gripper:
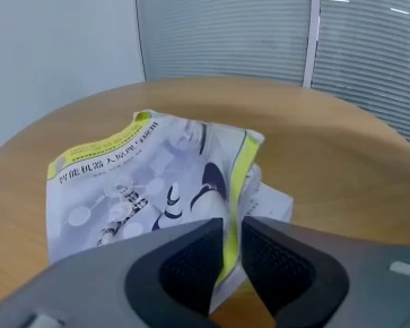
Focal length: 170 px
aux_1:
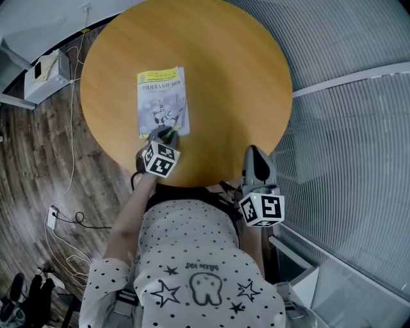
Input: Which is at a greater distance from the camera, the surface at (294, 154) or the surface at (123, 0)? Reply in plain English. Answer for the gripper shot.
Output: Depth comparison of the surface at (294, 154) and the surface at (123, 0): the farther is the surface at (123, 0).
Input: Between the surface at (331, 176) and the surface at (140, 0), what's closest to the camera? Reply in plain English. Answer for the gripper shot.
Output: Out of the surface at (331, 176) and the surface at (140, 0), closest to the camera is the surface at (331, 176).
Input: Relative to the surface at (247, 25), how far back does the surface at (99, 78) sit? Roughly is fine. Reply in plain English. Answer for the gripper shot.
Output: The extra depth of the surface at (99, 78) over the surface at (247, 25) is 55 cm.
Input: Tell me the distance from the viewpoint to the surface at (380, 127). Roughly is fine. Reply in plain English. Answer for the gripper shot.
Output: From the lens, the surface at (380, 127) is about 26 cm away.
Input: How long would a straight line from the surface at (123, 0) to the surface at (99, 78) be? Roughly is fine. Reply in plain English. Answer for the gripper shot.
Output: A straight line from the surface at (123, 0) to the surface at (99, 78) would be 60 cm long.
